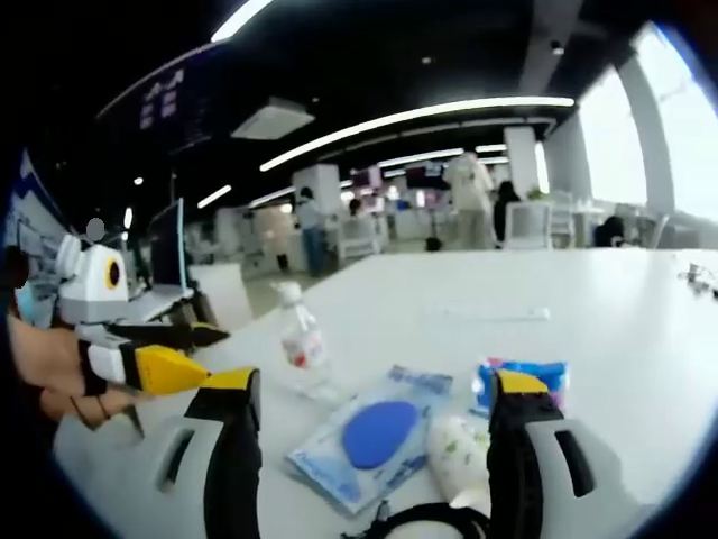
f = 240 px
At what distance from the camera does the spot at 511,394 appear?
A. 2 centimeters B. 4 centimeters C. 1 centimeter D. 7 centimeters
D
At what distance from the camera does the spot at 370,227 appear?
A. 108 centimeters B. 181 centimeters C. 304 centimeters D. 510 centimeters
C
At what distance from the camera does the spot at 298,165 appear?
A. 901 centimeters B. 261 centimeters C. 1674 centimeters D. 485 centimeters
D
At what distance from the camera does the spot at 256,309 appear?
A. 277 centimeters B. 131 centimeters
A
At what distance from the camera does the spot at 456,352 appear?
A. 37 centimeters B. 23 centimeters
A
